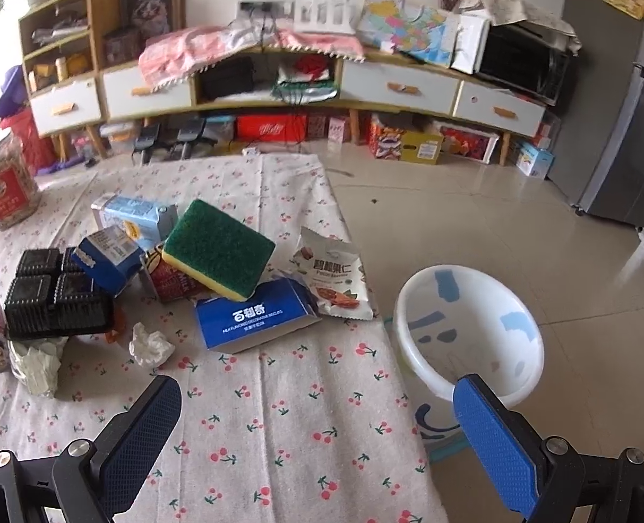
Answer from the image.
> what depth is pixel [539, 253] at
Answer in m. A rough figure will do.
0.95 meters.
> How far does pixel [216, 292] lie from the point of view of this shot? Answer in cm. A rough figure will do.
It's roughly 30 centimeters from the lens.
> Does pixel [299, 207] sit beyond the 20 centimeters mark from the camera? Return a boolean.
True
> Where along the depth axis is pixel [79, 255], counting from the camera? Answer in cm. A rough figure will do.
I'd estimate 22 centimeters.
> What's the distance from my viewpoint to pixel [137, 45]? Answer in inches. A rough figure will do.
Pixel [137, 45] sits about 39 inches away.
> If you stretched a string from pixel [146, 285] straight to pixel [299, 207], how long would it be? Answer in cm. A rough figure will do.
Just about 22 centimeters.
